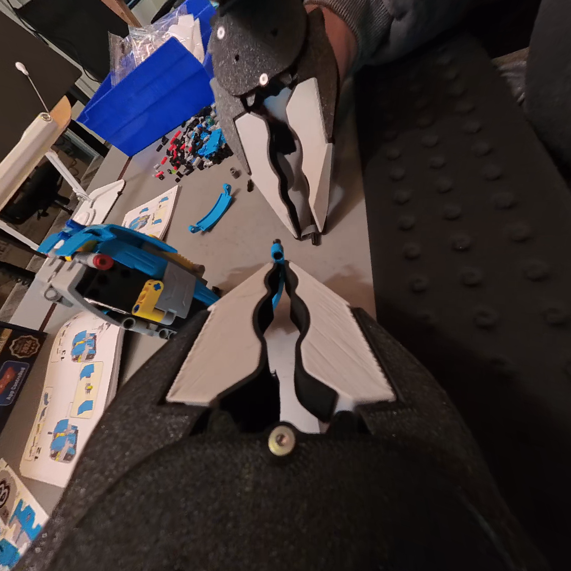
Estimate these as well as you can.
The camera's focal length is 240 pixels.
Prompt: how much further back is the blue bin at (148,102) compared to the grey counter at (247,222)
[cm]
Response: 18.9 centimeters farther.

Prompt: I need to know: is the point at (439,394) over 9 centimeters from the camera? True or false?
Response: false

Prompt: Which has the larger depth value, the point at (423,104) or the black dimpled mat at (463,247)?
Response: I'd go with the point at (423,104).

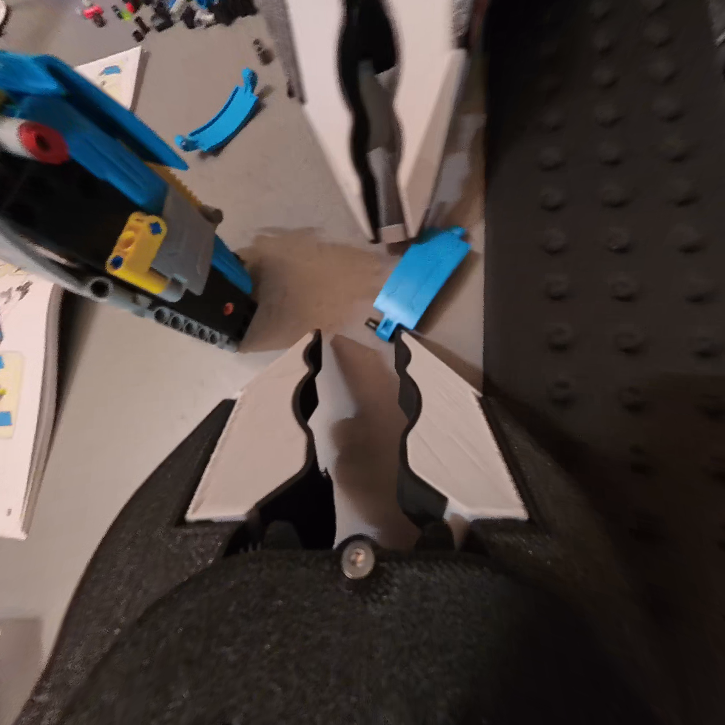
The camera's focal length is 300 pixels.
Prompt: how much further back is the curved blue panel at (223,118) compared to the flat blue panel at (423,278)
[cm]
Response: 6.6 centimeters farther.

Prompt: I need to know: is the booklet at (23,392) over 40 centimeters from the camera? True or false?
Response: false

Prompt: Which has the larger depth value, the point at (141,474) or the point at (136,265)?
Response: I'd go with the point at (141,474).

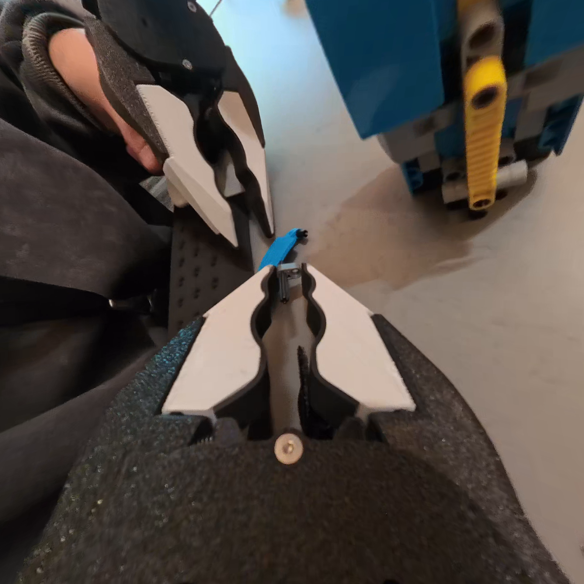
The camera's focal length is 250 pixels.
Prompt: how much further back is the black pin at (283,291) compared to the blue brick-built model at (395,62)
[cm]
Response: 8.9 centimeters farther.

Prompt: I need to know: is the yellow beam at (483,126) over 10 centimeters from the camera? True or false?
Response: false

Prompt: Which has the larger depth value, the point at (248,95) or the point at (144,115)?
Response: I'd go with the point at (248,95).

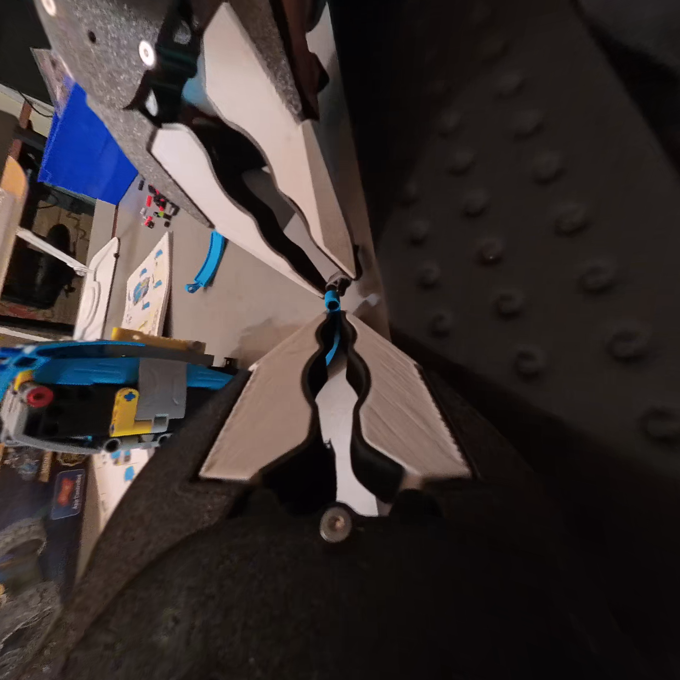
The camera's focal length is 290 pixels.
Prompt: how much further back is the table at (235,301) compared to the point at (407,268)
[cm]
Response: 11.4 centimeters farther.

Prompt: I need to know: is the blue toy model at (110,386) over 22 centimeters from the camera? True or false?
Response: false

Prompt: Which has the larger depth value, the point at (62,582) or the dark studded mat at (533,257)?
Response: I'd go with the point at (62,582).

